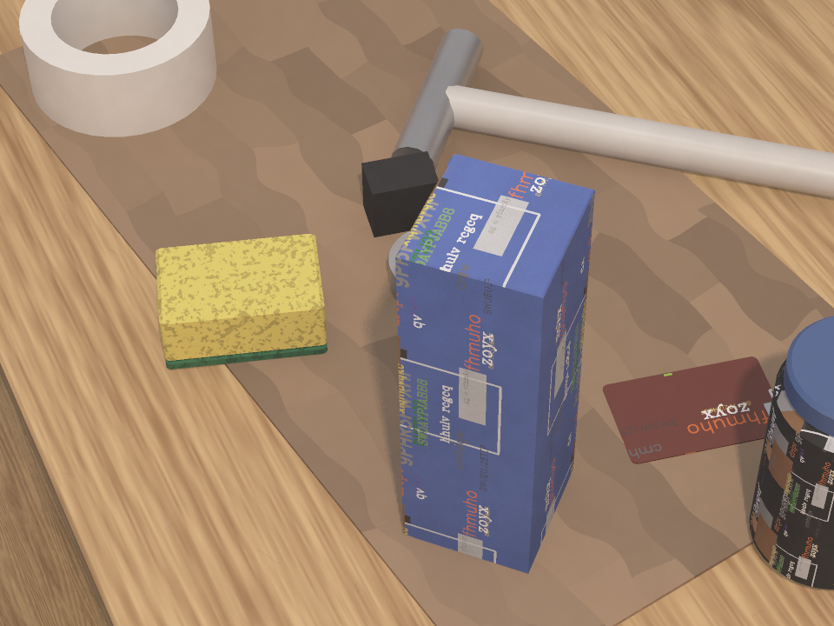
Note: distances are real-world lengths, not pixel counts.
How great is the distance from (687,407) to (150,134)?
0.369 m

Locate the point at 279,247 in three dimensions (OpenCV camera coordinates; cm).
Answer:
(-7.4, -3.5, 103.9)

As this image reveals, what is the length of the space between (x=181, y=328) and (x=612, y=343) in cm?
23.0

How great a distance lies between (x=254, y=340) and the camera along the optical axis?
1022 mm

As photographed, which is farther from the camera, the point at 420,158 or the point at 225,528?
the point at 420,158

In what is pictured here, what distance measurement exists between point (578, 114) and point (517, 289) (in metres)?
0.350

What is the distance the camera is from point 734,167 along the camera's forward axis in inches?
43.65

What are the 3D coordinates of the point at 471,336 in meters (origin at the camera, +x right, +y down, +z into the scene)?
(0.023, 0.010, 0.830)

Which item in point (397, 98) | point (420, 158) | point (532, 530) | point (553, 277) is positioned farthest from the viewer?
point (397, 98)

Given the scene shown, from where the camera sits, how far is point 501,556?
938 millimetres

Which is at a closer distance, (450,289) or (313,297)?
(450,289)

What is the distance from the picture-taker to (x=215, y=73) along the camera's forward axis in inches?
46.76

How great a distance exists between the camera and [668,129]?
1118 millimetres

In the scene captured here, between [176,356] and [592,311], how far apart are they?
226 millimetres

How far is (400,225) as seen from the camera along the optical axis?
1095 millimetres

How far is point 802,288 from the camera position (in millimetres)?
1067

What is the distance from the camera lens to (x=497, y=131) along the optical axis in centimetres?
114.0

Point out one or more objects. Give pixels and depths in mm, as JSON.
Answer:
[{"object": "block", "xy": [396, 191], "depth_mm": 1075}, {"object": "box", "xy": [491, 357], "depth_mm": 835}]
